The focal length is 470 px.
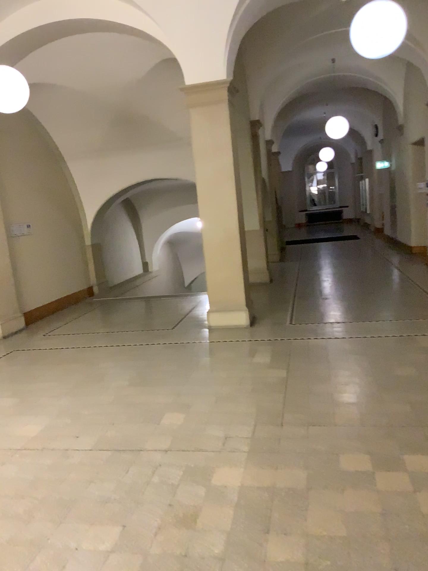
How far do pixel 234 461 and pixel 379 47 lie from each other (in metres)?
3.80

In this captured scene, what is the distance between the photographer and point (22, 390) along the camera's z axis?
15.9ft

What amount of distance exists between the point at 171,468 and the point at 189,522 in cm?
56

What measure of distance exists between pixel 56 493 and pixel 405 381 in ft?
9.80

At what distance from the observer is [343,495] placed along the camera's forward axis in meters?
2.69

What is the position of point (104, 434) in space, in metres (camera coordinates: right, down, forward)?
(-0.85, 1.22, 3.70)

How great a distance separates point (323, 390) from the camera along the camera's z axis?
414cm

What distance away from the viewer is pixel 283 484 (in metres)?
2.85

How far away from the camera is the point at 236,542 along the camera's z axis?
7.90ft

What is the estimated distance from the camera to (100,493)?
2.94 meters

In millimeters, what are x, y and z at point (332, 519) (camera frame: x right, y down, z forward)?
(631, 1273, 2502)

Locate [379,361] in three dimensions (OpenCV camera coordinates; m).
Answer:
(1.64, 0.81, 4.68)

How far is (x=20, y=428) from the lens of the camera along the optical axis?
399cm

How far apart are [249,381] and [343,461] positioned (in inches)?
62.6

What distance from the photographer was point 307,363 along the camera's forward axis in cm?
480

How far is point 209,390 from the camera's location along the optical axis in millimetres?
4422
